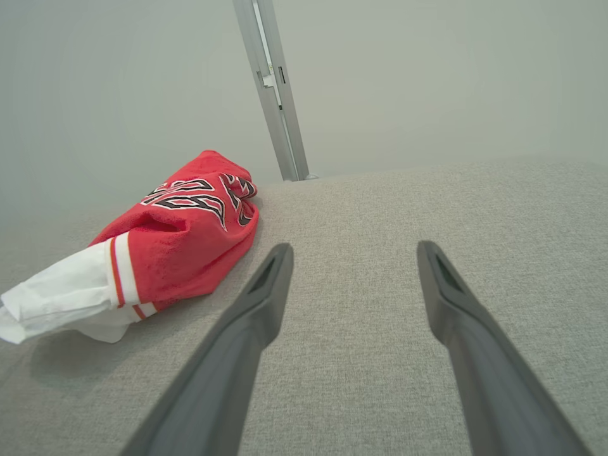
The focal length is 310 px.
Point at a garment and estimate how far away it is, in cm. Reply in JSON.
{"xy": [160, 247], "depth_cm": 23.0}
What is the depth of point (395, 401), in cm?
18.7
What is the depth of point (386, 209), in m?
0.361
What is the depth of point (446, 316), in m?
0.082
